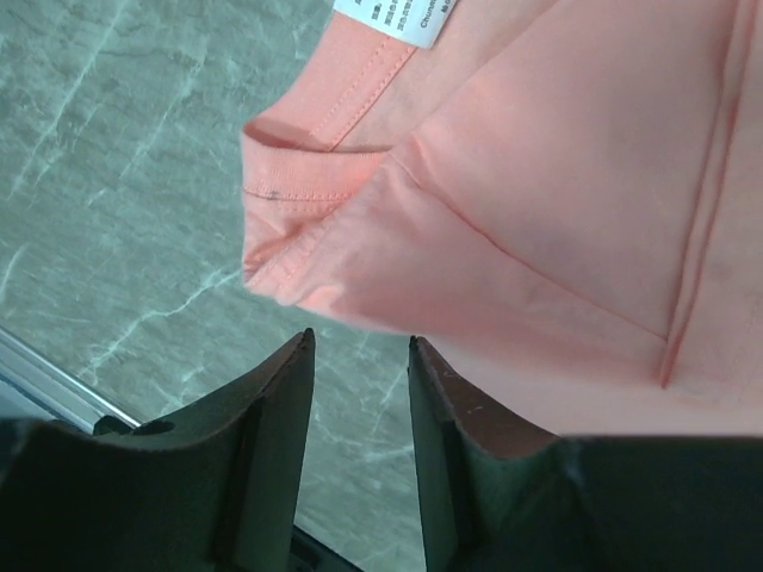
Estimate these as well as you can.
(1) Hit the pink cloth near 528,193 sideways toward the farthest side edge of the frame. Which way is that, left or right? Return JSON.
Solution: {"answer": "left"}
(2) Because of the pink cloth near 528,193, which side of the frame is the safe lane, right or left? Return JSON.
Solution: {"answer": "left"}
